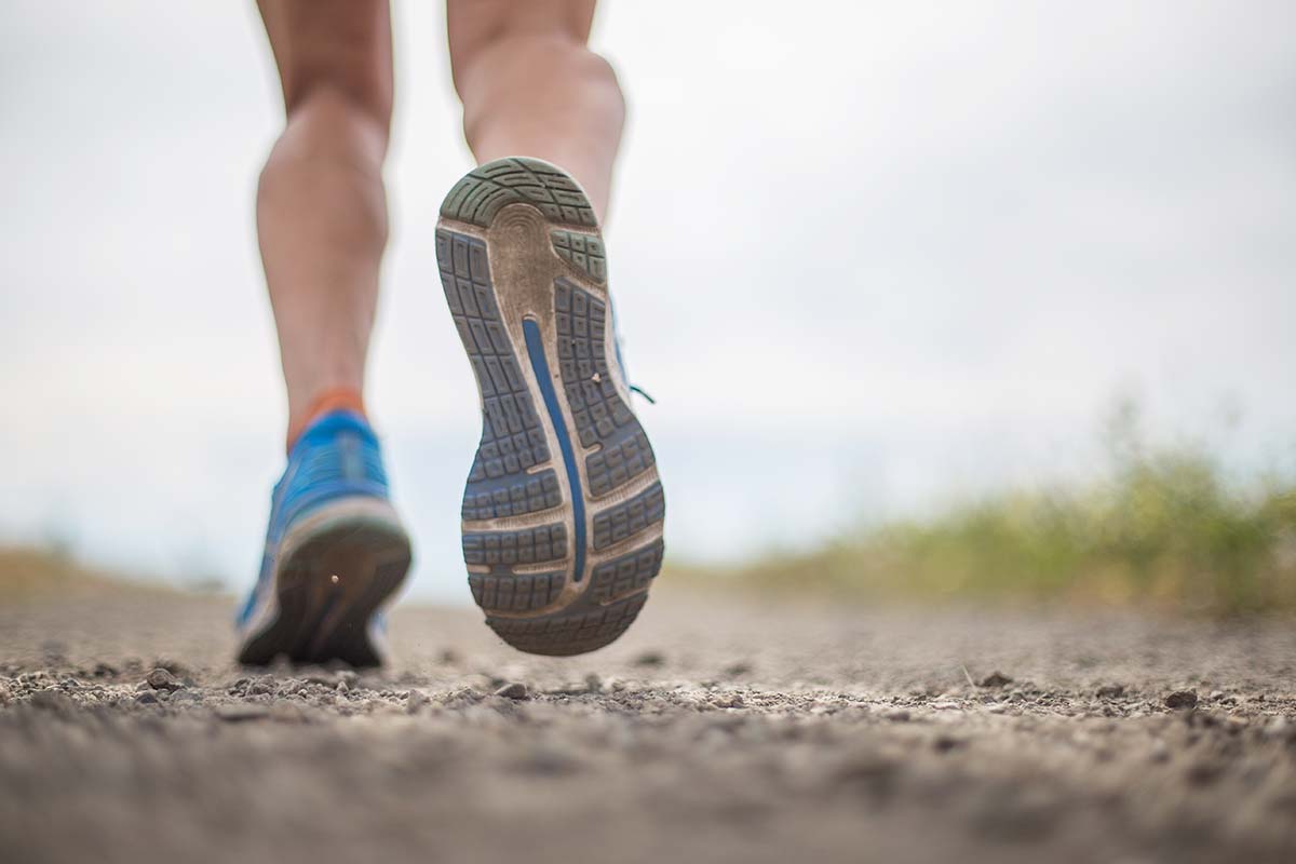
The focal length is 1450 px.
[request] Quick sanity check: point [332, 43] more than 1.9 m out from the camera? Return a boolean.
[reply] false
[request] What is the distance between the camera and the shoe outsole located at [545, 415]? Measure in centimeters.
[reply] Looks like 81.0 cm.
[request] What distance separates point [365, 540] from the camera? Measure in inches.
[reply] About 37.3 in.
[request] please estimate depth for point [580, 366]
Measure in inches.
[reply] 32.2 in or so.
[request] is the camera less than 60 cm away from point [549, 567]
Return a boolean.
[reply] false
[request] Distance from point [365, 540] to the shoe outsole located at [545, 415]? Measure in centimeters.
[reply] About 20.4 cm.
